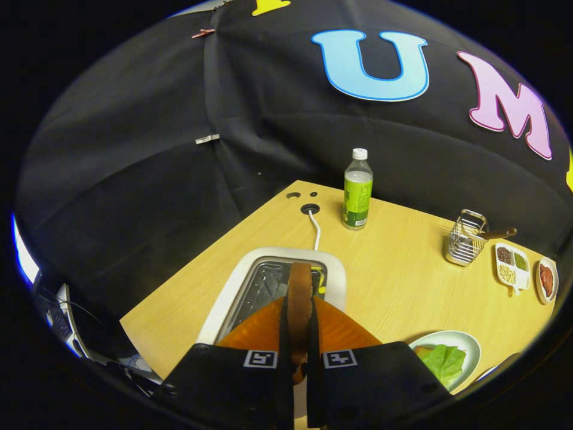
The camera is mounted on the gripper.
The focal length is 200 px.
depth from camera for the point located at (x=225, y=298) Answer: It's 0.168 metres away.
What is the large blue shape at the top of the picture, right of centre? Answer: It is a blue letter U on the black backdrop.
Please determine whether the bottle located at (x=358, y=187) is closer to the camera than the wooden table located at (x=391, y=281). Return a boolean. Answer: False
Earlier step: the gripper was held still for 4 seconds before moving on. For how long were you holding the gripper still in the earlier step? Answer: I held the gripper still for 4 seconds.
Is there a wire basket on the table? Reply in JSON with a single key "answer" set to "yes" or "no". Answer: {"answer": "yes"}
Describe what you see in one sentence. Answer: Your gripper is over a wooden table that holds a bottle with a green label, a wire basket, small dishes of food and a plate with a green leaf, in front of a black backdrop with colourful letters.
